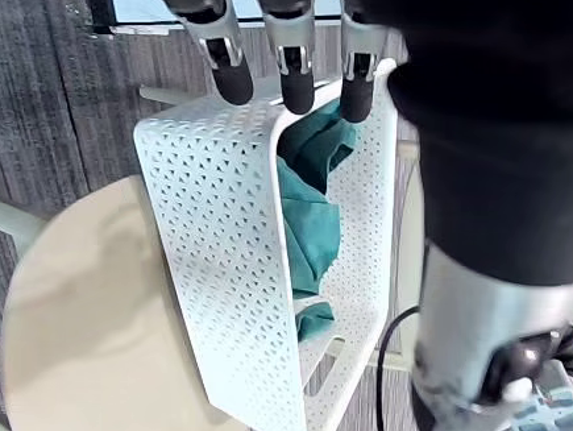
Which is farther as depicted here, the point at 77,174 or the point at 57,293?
the point at 77,174

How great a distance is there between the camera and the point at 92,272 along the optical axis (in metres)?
0.312

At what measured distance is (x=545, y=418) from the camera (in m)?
0.234

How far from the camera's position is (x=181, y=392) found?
0.409 m

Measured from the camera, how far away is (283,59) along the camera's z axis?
0.482ft

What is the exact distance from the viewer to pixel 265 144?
0.254m

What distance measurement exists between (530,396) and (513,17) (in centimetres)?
10.4

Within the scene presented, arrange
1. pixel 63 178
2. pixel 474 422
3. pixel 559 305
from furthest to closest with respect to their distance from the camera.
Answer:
pixel 63 178 > pixel 474 422 > pixel 559 305

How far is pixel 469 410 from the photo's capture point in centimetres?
11.0

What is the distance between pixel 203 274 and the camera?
348 millimetres

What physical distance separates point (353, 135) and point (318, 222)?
0.096 meters

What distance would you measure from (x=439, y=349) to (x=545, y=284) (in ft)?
0.124

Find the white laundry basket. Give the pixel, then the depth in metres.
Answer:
[231,276], 0.332 metres

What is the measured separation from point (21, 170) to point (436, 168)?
713 millimetres

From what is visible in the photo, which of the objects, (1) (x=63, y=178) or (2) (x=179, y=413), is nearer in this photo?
(2) (x=179, y=413)

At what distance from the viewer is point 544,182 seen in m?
0.058

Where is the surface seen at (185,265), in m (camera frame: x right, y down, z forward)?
(-0.084, 0.041, 0.354)

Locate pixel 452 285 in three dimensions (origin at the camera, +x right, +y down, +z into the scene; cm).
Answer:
(3.8, 1.6, 8.8)
